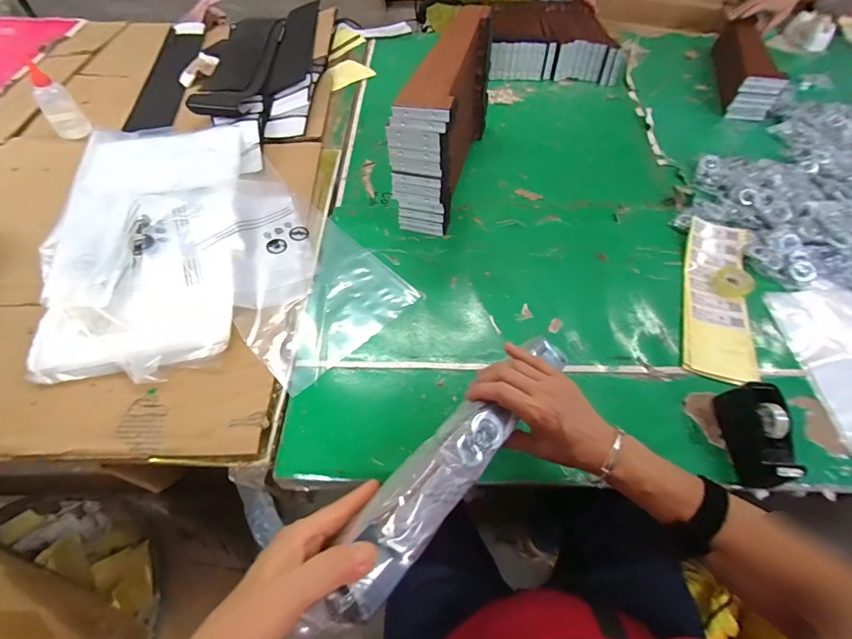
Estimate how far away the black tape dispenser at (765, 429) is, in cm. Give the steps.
Endpoints: (741, 385), (777, 486)
True size ≈ 13.2 cm
Size in the image = √((777 - 741)² + (486 - 385)²) = 107 px
Focal length ≈ 410 px
Distance from the camera = focal length · true size / size in the image = 410 · 13.2 / 107 = 50.6 cm
